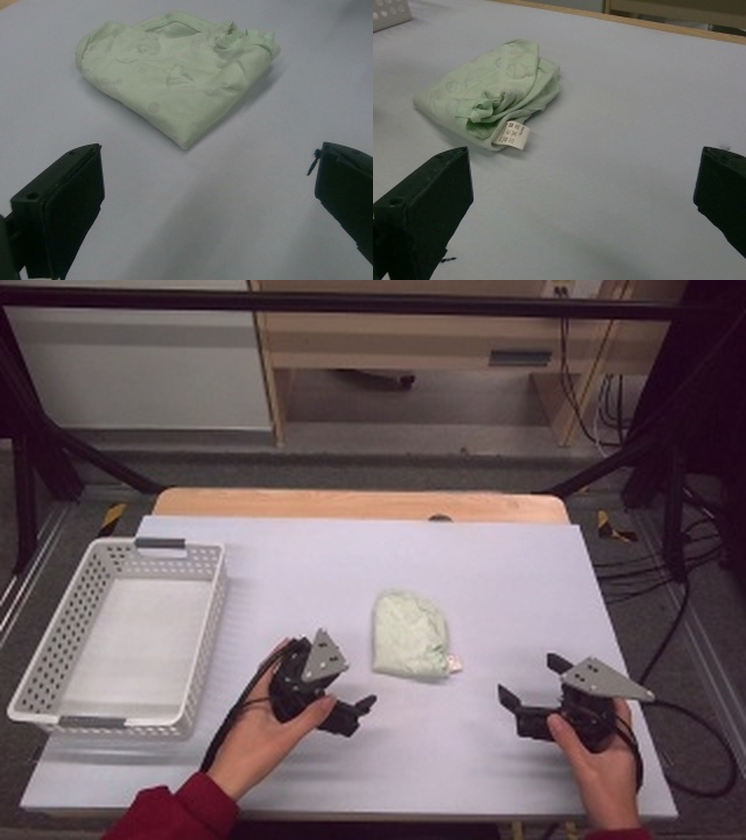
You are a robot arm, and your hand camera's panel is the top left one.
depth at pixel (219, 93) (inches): 7
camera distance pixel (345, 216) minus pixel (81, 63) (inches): -5
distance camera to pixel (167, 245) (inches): 6
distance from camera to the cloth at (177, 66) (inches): 8
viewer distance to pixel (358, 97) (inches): 7
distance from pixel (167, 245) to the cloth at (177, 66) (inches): 5
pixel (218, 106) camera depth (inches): 7
